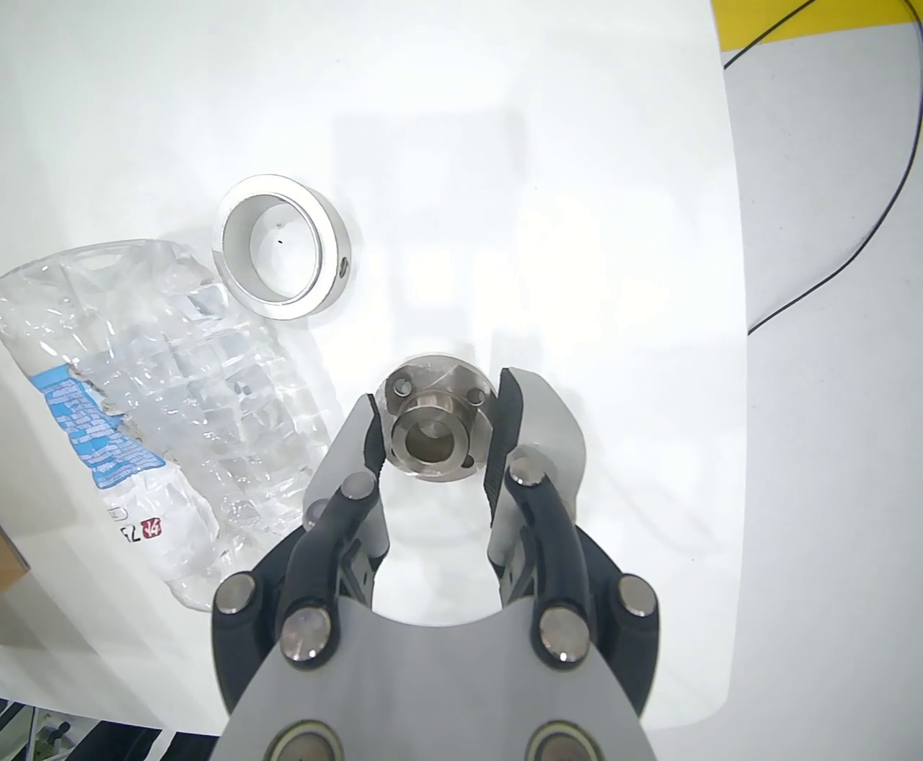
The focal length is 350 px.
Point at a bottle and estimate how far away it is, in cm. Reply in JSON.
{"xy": [197, 429], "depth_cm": 12.2}
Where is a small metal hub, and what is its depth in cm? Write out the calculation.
Position in the image: (434, 403)
Edges: (427, 355), (451, 480)
Apparent span = √((451 - 427)² + (480 - 355)²) = 127 px
Actual span ≈ 4.6 cm
Distance = focal length · actual span / apparent span = 350 · 4.6 / 127 = 12.7 cm
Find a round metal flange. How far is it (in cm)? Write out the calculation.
Position in the image: (257, 194)
Edges: (213, 233), (350, 264)
Apparent span = √((350 - 213)² + (264 - 233)²) = 140 px
Actual span ≈ 5.1 cm
Distance = focal length · actual span / apparent span = 350 · 5.1 / 140 = 12.7 cm
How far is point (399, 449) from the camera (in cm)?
11.8
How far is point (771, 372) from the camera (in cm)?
65.3
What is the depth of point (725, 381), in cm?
13.6
